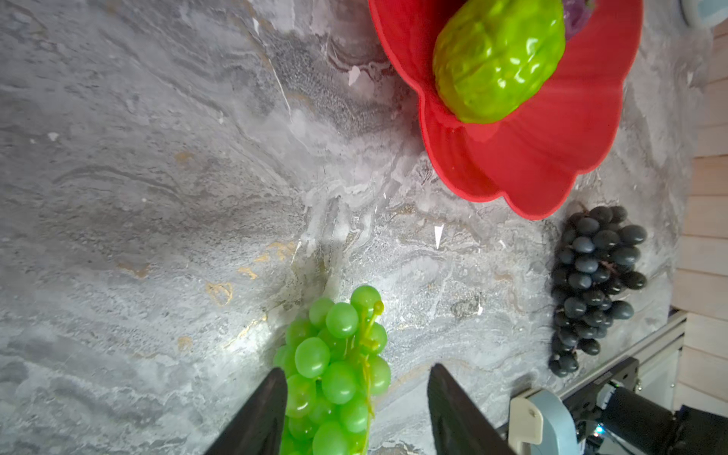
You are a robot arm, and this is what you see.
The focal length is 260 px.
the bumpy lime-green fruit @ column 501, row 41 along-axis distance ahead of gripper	10.0 centimetres
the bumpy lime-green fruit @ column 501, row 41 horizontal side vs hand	right
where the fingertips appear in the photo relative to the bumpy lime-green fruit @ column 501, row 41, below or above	below
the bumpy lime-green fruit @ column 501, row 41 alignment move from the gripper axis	7.6 centimetres right and 11.2 centimetres up
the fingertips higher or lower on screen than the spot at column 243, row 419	higher
